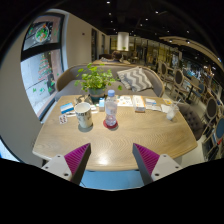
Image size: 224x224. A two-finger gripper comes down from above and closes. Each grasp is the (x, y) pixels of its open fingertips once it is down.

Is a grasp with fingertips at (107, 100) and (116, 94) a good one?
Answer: Yes

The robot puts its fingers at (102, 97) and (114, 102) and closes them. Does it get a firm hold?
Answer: No

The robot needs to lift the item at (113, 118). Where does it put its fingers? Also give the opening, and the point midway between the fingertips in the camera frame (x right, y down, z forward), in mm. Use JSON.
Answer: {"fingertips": [[106, 94], [117, 98]], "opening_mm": 71, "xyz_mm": [-4, -74, 432]}

